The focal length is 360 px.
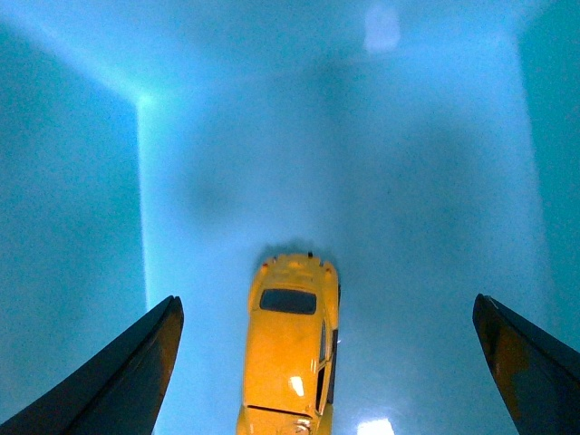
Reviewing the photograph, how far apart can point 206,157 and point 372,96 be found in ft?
0.340

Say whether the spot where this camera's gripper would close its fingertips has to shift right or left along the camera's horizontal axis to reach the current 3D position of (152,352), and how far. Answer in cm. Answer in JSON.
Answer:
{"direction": "left", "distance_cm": 4.0}

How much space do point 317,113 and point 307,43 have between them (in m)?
0.039

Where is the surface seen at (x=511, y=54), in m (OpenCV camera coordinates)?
(0.116, -0.087, 0.186)

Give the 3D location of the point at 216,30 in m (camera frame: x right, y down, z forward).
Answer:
(-0.034, -0.088, 0.164)

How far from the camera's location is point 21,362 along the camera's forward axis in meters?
0.140

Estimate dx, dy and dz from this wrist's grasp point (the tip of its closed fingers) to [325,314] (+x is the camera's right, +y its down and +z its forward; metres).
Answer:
(0.008, 0.022, 0.068)

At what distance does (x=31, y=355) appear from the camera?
145mm

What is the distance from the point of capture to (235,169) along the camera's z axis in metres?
0.216

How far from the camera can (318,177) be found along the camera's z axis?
207 millimetres

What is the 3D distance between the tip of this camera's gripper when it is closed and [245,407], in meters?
0.093

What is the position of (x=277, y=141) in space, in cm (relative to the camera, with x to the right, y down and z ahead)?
(-0.7, -4.7, 21.2)

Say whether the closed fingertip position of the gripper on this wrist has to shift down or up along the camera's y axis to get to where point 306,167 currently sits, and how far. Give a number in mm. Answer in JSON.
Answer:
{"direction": "up", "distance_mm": 53}

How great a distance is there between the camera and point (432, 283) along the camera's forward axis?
192 millimetres

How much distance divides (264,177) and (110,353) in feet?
0.489

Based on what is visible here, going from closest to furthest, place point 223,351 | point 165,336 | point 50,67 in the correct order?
point 165,336
point 50,67
point 223,351

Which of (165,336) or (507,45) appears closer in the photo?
(165,336)

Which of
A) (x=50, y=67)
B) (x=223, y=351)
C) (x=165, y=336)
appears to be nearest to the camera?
(x=165, y=336)

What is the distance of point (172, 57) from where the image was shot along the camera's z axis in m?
0.185

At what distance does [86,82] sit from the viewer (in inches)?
7.20

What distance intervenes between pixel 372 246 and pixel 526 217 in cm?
7.8

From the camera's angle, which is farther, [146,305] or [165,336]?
[146,305]

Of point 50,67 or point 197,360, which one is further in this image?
point 197,360

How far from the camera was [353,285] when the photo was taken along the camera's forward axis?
0.653 feet

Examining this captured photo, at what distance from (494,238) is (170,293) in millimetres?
184

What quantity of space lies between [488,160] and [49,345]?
0.228 meters

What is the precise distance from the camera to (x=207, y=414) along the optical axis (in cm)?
20.8
